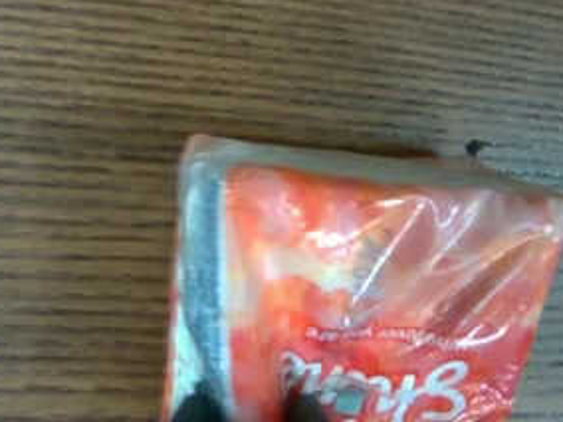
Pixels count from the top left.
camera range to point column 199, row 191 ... 3.4 in
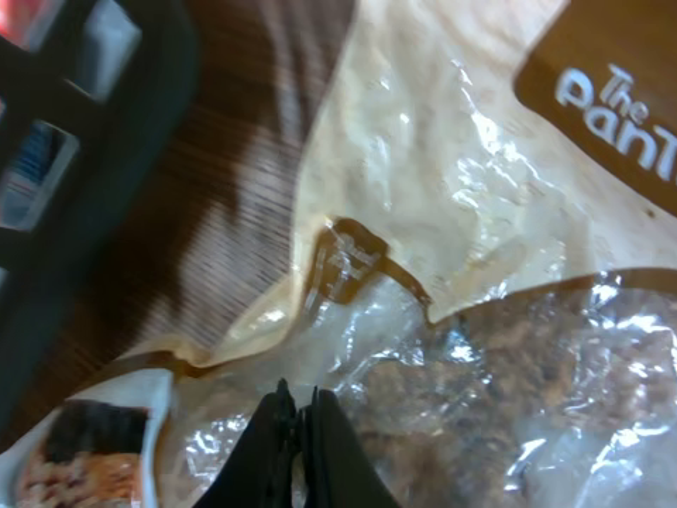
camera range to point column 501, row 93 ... 5.7 in
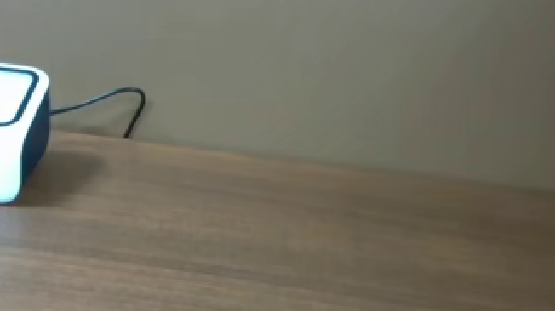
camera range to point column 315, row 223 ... 20.1 in
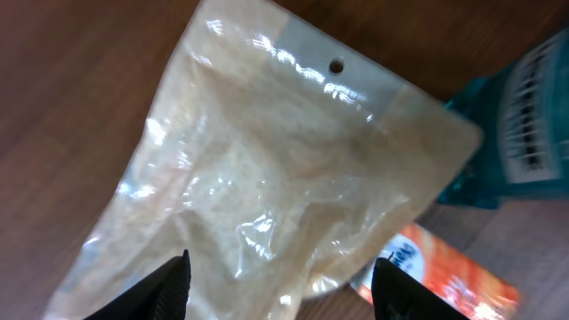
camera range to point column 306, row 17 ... 8.7 in
